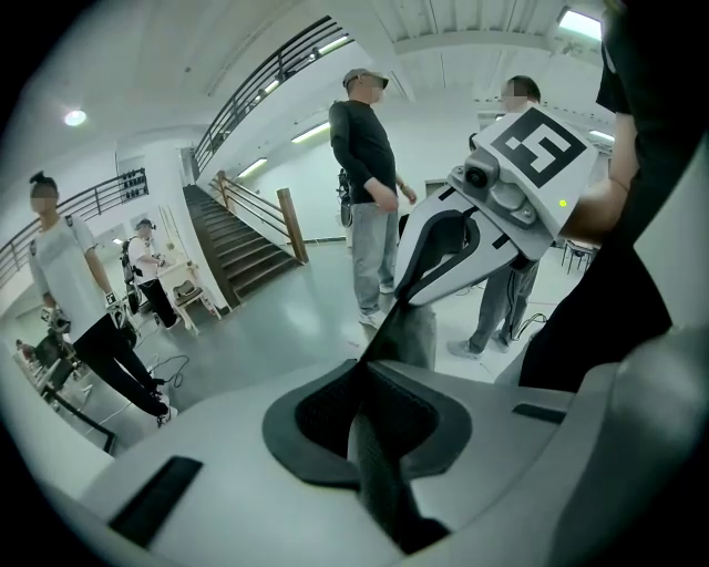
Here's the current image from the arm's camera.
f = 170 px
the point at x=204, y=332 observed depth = 141 cm
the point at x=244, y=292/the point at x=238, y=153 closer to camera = the point at x=244, y=292
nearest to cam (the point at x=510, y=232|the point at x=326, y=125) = the point at x=510, y=232
